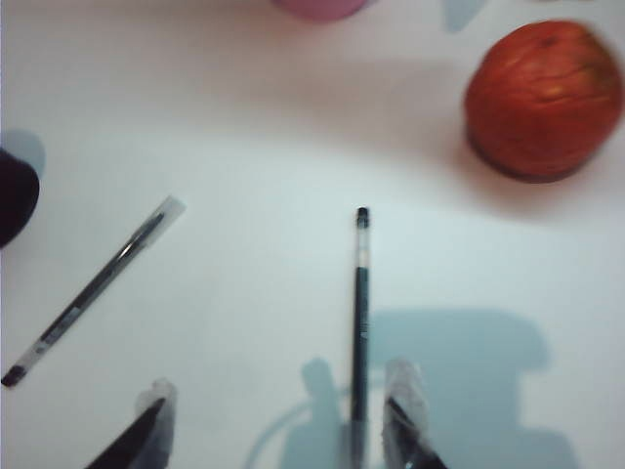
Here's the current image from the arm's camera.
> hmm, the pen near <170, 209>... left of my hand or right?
left
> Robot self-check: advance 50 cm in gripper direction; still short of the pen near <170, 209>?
no
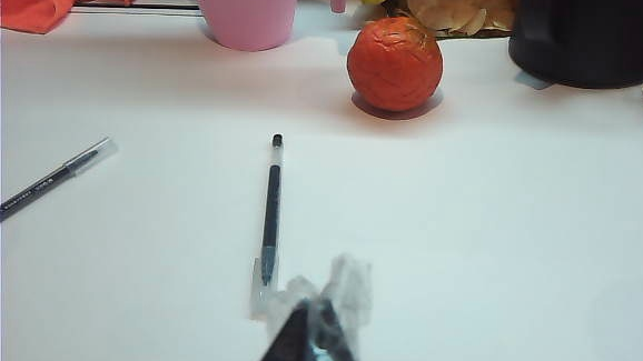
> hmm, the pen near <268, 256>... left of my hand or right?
left
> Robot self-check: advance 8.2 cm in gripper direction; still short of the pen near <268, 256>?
yes
